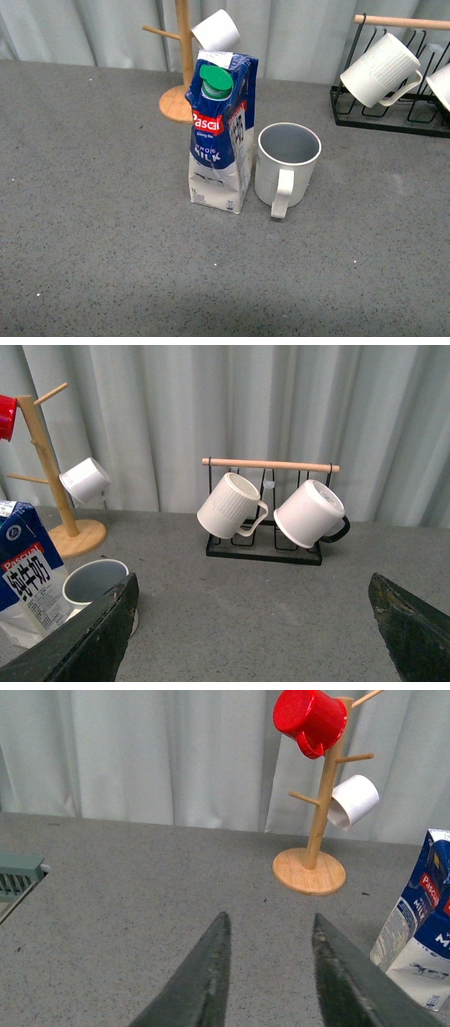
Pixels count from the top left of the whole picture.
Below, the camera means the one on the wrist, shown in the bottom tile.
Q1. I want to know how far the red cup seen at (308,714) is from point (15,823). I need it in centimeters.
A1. 63.0 centimeters

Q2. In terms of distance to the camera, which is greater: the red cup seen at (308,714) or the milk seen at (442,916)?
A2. the red cup

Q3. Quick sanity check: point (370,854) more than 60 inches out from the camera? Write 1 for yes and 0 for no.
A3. 0

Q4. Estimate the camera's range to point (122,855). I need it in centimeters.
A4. 62.7 centimeters

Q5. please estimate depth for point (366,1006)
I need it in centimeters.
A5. 6.4 centimeters

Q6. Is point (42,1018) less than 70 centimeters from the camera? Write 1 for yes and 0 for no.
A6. 1

